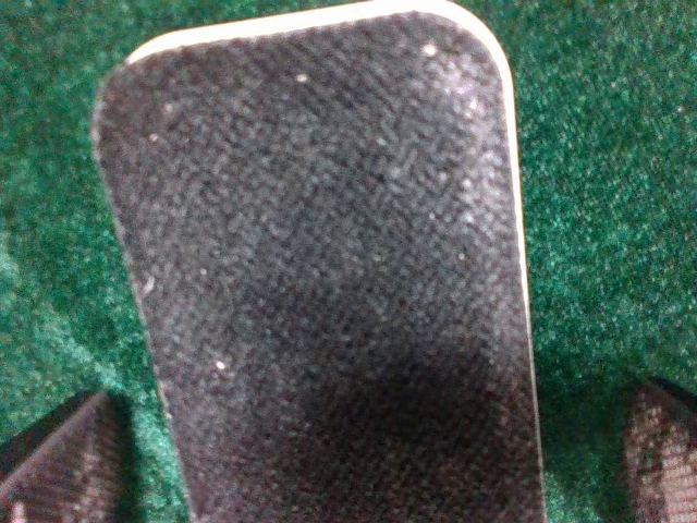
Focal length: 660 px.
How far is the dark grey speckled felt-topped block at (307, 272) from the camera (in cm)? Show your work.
True size: about 5.3 cm
Edges: (132, 286), (525, 256)
Size in pixels = sqrt((525 - 132)^2 + (286 - 256)^2) = 394 px
Depth = focal length * true size / size in pixels = 660 * 5.3 / 394 = 8.9 cm
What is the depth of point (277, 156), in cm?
8.5
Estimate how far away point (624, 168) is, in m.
0.117
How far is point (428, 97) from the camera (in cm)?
8.3
